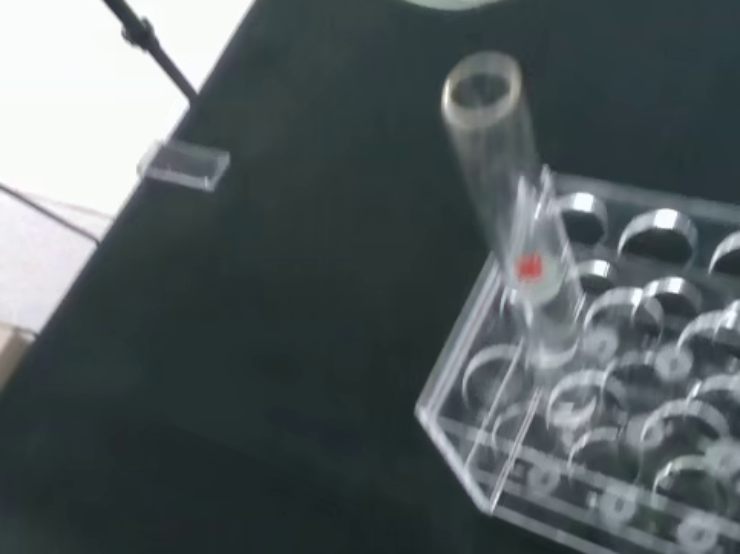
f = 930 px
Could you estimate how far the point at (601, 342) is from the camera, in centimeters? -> 31.3 cm from the camera.
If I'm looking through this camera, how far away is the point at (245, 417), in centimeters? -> Roughly 35.1 cm.
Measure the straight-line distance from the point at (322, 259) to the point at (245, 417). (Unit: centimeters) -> I'd say 7.2 cm.
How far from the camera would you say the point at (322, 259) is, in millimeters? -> It's about 379 mm away.
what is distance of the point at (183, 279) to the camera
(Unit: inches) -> Approximately 15.7 in.
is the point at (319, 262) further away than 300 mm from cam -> yep
